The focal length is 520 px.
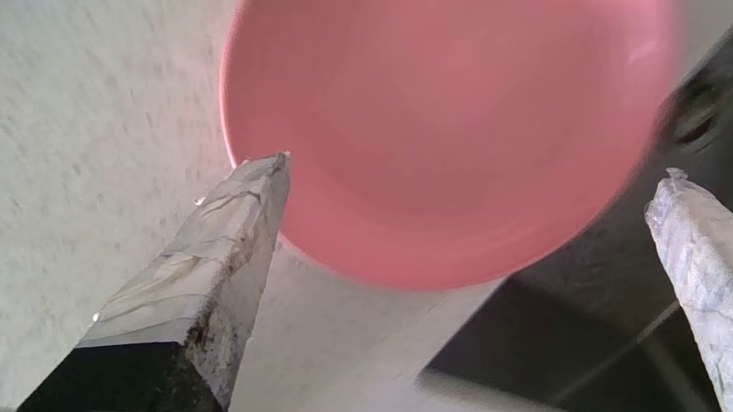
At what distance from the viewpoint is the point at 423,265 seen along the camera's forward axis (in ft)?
0.929

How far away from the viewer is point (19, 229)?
10.24 inches

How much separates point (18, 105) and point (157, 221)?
0.074 metres

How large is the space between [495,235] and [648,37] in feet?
0.412

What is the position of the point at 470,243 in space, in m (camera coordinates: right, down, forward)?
(0.059, 0.021, 0.287)

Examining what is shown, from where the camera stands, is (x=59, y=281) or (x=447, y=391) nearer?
(x=59, y=281)

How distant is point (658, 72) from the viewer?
9.23 inches

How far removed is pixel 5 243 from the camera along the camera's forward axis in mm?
262

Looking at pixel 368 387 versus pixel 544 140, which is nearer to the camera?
pixel 544 140

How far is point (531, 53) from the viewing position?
0.245m

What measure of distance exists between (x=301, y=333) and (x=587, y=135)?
7.97 inches

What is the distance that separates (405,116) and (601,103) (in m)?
0.102

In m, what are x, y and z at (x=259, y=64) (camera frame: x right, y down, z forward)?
(-0.045, -0.061, 0.229)

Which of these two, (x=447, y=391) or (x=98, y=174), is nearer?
(x=98, y=174)

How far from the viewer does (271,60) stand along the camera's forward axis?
0.756 feet

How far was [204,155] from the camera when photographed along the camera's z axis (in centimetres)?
25.3

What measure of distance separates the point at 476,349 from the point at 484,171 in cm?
16.2

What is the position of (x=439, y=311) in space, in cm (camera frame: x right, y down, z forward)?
(4.8, 6.9, 33.7)

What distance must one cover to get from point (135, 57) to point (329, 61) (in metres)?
0.081

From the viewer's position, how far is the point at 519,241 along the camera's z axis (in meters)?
0.278

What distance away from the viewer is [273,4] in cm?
21.6
